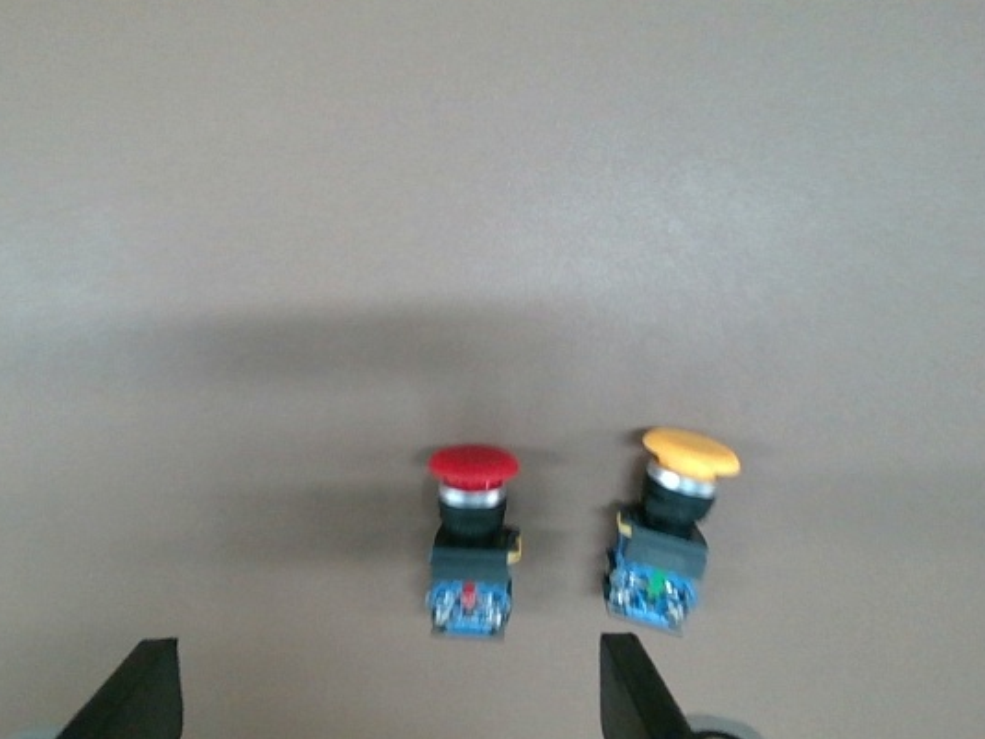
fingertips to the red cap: Right 27 mm; up 11 mm; forward 135 mm
